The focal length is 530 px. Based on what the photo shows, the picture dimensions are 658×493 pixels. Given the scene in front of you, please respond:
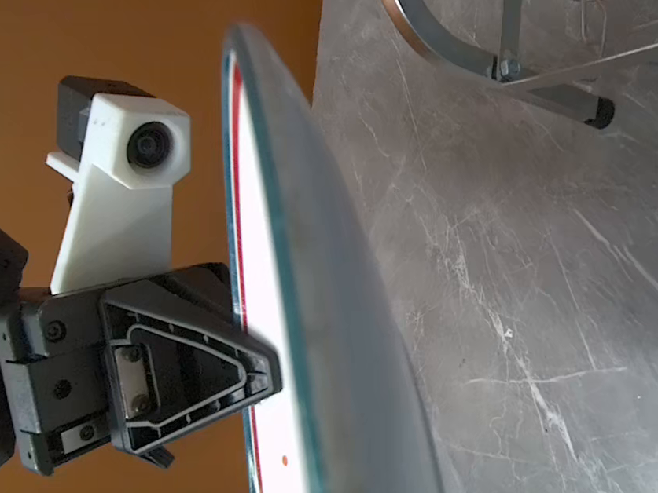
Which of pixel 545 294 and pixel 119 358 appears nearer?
pixel 119 358

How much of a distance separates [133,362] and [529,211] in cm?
23.8

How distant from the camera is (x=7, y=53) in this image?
0.639m

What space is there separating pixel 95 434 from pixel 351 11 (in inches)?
18.96

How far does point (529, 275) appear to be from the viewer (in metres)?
0.325

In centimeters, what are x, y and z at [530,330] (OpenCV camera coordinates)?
(13.0, 5.0, 32.1)

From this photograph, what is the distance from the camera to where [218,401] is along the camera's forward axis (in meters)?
0.217

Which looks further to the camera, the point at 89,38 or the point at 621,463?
the point at 89,38

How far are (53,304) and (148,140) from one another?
0.232 feet

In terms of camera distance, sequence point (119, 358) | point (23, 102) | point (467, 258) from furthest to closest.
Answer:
1. point (23, 102)
2. point (467, 258)
3. point (119, 358)

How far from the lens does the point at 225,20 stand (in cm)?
69.7

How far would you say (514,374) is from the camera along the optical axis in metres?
0.332

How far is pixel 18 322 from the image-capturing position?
0.230 meters

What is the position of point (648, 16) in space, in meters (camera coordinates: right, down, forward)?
(0.169, -0.115, 0.256)

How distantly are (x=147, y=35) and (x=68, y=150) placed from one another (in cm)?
47.6

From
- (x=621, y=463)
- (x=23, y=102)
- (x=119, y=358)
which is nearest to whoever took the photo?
(x=119, y=358)

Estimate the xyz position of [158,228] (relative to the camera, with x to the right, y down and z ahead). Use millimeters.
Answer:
(-72, -7, 255)

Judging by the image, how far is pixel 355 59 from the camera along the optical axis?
0.576m

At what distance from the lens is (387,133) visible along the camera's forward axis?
19.88 inches

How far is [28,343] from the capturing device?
0.228 m

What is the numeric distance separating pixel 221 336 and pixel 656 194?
0.710ft

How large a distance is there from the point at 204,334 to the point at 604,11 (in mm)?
266

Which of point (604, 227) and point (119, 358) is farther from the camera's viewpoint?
point (604, 227)
